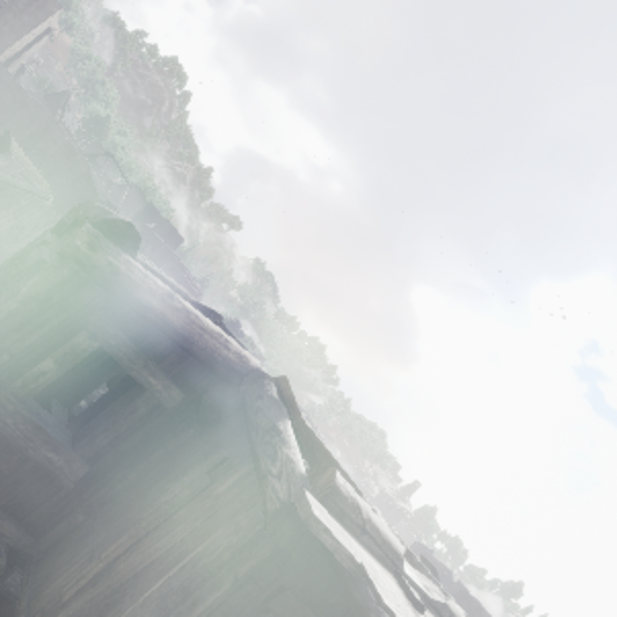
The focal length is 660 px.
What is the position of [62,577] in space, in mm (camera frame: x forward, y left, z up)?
(5922, 2345, -2536)

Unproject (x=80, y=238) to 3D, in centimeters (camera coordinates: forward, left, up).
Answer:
(616, 224, 67)

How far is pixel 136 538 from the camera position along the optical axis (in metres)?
5.76

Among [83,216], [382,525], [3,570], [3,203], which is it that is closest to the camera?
[382,525]

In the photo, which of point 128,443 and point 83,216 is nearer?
point 128,443

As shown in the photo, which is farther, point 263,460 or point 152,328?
point 152,328

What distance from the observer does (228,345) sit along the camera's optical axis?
703cm

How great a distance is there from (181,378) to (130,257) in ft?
4.60

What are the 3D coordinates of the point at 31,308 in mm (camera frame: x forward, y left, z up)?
(6098, 2712, -4)

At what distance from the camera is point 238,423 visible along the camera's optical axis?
6.73 meters

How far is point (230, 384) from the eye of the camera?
7070 millimetres

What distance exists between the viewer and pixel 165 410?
22.7ft

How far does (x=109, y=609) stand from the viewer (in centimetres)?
516

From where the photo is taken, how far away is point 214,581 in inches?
193

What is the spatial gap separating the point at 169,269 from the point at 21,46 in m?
31.6

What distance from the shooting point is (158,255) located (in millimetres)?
74746

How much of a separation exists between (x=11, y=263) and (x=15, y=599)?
5.20 m

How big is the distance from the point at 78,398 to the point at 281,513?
23.0 feet

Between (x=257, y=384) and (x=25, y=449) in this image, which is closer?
(x=25, y=449)

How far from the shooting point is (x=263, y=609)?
515 cm

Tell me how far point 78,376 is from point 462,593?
33.5m

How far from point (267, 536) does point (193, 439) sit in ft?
7.01

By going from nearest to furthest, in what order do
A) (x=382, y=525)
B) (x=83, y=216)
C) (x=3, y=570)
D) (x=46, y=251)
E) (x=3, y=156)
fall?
1. (x=382, y=525)
2. (x=3, y=570)
3. (x=46, y=251)
4. (x=83, y=216)
5. (x=3, y=156)
